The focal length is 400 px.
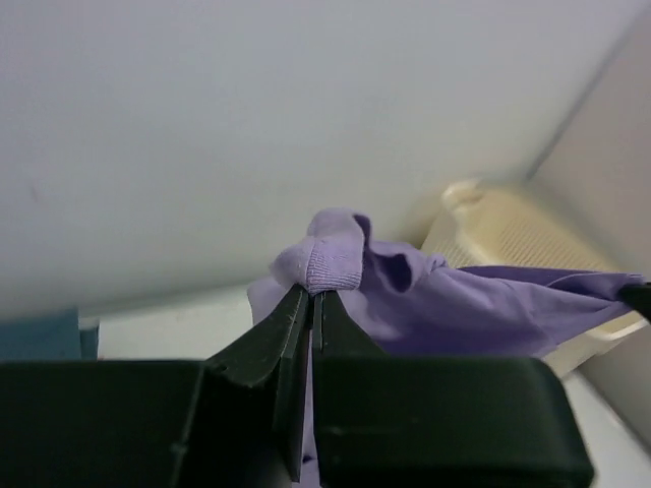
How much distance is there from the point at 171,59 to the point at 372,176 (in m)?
0.364

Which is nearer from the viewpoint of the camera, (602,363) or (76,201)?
(76,201)

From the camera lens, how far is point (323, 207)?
0.687 metres

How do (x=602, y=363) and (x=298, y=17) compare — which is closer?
(x=298, y=17)

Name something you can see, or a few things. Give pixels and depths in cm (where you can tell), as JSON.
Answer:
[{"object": "lavender t-shirt", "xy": [458, 306]}, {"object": "cream perforated laundry basket", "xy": [509, 219], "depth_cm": 86.3}, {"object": "folded teal-blue t-shirt", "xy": [35, 337], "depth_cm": 48.7}]

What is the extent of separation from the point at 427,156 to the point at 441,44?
0.194 metres

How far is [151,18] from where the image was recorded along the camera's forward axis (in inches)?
15.82

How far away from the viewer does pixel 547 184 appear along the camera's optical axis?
0.829m

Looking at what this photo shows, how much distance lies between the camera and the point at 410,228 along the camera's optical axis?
2.716 ft

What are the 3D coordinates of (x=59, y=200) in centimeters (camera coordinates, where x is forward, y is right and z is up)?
(49.4, -32.8, 5.4)

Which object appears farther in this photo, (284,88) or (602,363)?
(602,363)

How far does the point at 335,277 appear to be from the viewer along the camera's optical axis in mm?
143

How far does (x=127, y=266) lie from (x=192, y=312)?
13.1cm

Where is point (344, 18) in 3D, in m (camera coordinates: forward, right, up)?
(0.478, 0.029, 0.274)

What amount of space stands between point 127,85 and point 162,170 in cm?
11.5

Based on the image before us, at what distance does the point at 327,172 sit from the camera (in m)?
0.636

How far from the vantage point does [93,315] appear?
2.069ft

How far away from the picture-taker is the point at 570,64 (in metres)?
0.681
